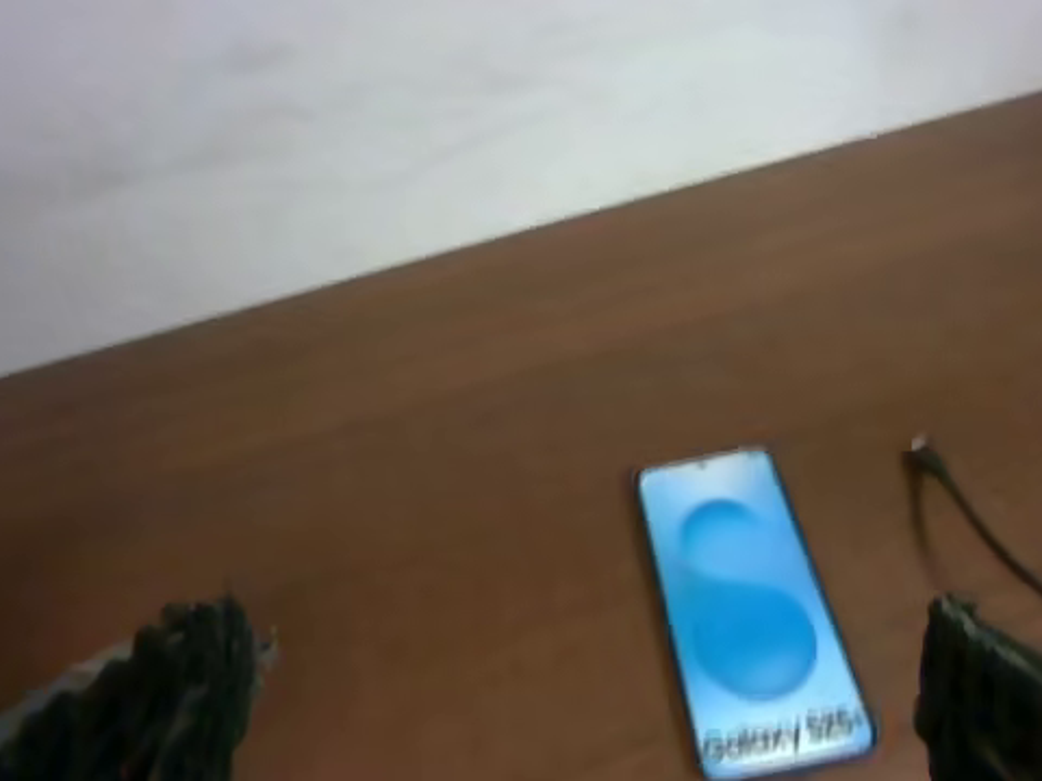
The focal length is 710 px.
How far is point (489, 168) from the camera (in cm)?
51.4
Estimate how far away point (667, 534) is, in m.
0.365
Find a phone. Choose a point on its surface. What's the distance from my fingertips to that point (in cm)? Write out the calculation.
Where the fingertips would meet: pixel (593, 641), depth ≈ 9.5 cm
Phone: pixel (776, 701), depth ≈ 30.6 cm
Ahead = object depth − fingertip depth = 30.6 − 9.5 = 21.1 cm
Right of the fingertips ≈ 7.7 cm
Down from the fingertips ≈ 10.1 cm
Total distance = √(ahead² + right² + down²) = √(21.1² + 7.7² + 10.1²) = 24.6 cm
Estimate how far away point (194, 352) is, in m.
0.510
